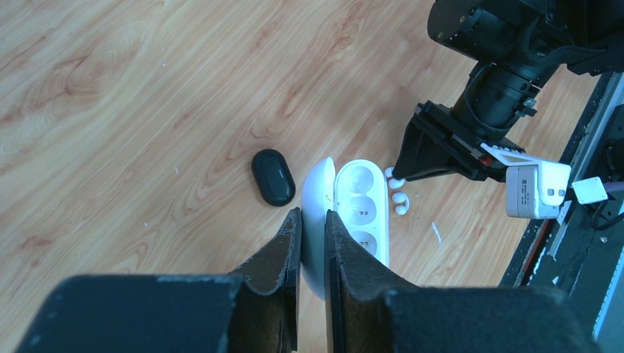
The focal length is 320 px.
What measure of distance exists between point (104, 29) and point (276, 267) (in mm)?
406

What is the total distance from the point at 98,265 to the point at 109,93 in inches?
7.23

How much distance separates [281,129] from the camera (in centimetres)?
38.5

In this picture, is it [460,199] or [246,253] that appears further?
[460,199]

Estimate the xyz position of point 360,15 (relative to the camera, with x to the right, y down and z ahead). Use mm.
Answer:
(59, -227, 438)

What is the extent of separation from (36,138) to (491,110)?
445 millimetres

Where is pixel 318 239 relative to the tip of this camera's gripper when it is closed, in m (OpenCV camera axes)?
(0.002, 0.008, -0.013)

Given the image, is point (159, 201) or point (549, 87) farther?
point (549, 87)

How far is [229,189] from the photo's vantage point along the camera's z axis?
35.9 cm

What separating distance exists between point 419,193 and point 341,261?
35.0 cm

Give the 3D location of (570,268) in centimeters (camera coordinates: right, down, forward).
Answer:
(36.1, 12.7, 44.9)

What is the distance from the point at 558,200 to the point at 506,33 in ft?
0.44

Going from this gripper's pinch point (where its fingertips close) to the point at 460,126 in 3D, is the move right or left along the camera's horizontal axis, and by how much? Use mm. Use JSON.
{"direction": "right", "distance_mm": 133}

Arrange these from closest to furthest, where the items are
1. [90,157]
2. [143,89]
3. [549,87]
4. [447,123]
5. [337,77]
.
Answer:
[447,123] < [90,157] < [143,89] < [337,77] < [549,87]

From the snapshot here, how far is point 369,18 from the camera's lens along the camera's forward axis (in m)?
0.44

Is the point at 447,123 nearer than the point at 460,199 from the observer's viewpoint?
Yes

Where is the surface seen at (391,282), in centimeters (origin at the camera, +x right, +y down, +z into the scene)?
(1.7, 2.4, 7.3)

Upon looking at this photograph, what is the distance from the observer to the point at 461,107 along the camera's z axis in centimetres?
30.0

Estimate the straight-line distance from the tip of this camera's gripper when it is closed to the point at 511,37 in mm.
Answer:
216

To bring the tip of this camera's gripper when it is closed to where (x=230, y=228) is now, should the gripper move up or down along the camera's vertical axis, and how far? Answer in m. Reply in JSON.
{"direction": "down", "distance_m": 0.037}

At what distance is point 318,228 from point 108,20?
0.38 meters

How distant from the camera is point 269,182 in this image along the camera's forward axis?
13.70 inches

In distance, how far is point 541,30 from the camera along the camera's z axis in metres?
0.23

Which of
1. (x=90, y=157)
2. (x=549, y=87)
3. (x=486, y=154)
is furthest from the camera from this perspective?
(x=549, y=87)

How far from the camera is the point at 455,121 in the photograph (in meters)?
0.30

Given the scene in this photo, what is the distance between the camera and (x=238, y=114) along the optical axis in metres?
0.38

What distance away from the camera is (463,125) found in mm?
294
